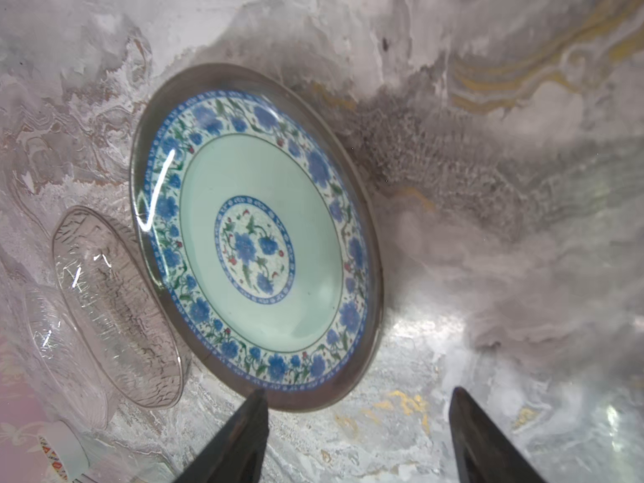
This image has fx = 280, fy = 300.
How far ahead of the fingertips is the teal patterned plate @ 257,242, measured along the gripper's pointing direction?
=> Roughly 2.5 inches.
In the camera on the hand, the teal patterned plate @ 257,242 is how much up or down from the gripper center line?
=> Move 1.0 inches up.
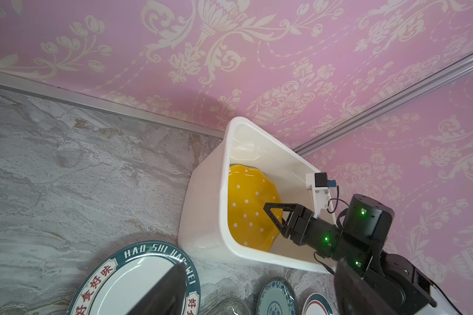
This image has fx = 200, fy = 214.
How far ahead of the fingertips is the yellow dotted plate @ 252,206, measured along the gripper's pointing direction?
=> Roughly 12.3 inches.
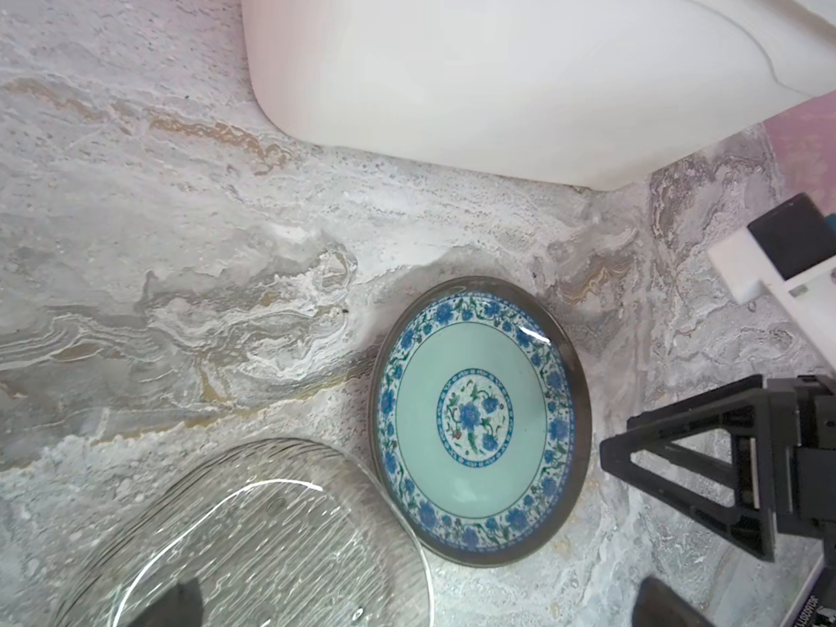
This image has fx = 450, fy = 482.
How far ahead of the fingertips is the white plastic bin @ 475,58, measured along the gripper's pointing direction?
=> Roughly 5.8 inches.
